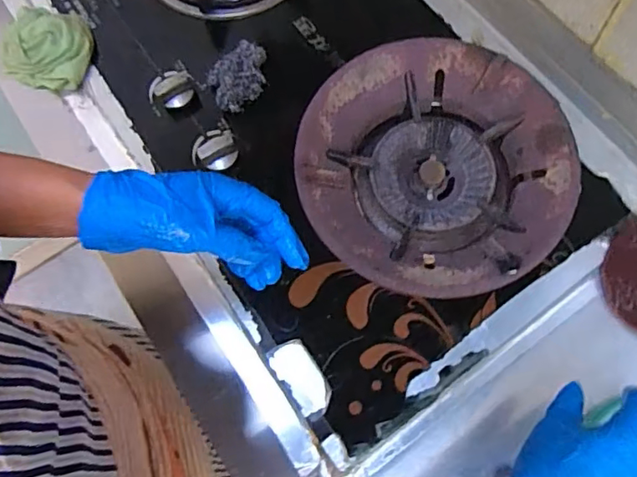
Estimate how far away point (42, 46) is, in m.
0.595
